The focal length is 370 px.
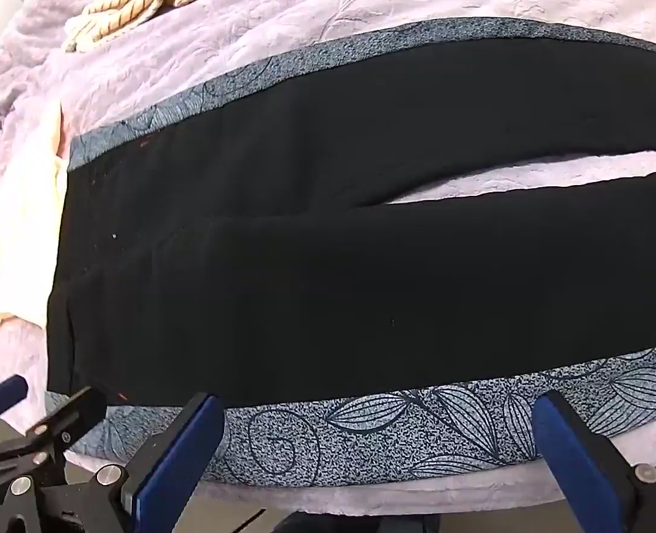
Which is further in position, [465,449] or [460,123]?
[460,123]

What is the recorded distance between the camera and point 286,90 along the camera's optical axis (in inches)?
11.43

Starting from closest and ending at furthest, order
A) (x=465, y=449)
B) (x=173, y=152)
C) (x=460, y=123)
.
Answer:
1. (x=465, y=449)
2. (x=460, y=123)
3. (x=173, y=152)

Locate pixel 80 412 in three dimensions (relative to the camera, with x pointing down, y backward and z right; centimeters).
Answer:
(6.0, -12.6, -11.1)

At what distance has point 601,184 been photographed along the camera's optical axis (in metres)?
0.173

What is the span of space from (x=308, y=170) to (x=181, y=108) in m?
0.179

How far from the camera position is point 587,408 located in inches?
6.09

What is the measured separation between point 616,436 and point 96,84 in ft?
2.321

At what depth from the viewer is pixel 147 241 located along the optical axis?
291mm

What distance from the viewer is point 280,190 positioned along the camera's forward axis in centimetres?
25.8

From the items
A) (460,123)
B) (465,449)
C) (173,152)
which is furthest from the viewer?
(173,152)

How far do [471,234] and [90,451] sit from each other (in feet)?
1.102

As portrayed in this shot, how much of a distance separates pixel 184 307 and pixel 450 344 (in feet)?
0.541

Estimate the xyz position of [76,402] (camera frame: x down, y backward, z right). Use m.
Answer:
(0.057, -0.128, -0.114)

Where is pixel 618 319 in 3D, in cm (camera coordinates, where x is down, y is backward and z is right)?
(2.7, -15.5, 15.8)

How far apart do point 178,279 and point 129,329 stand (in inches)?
2.70

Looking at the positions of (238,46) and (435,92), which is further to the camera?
(238,46)

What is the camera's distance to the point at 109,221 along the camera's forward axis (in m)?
0.318

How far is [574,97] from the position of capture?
21.0 centimetres

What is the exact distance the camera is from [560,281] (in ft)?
0.546

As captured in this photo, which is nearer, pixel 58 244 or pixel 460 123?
pixel 460 123

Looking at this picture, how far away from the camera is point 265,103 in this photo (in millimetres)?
294

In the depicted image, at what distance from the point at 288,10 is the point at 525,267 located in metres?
0.363
